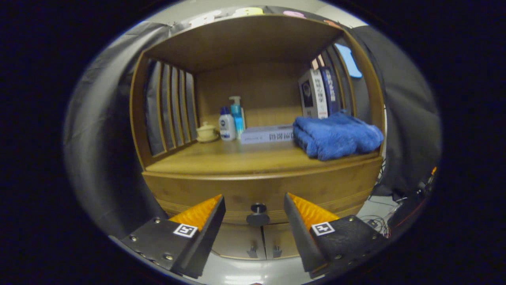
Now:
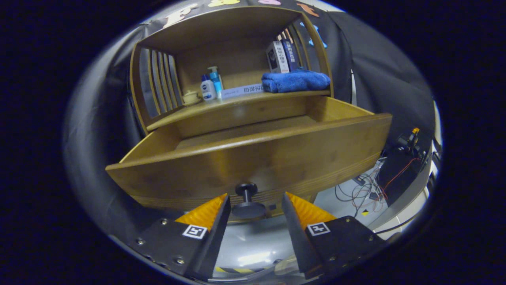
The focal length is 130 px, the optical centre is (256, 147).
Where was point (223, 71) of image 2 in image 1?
[247, 103]
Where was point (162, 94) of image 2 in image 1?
[170, 126]
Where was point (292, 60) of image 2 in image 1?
[333, 98]
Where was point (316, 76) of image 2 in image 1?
[369, 133]
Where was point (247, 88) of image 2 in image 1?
[273, 134]
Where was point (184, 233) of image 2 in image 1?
on the gripper
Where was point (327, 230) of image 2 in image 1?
on the gripper
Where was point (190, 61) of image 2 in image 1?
[211, 85]
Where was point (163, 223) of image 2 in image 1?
on the gripper
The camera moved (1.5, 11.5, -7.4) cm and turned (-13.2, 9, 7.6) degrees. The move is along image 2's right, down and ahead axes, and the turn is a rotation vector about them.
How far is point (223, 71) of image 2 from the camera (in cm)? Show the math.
Match in image 1: (247, 103)
Lens distortion: too large to triangulate
Estimated depth: about 49.4 cm
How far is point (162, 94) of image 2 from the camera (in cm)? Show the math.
Match in image 1: (170, 126)
Lens distortion: too large to triangulate
Estimated depth: about 33.7 cm
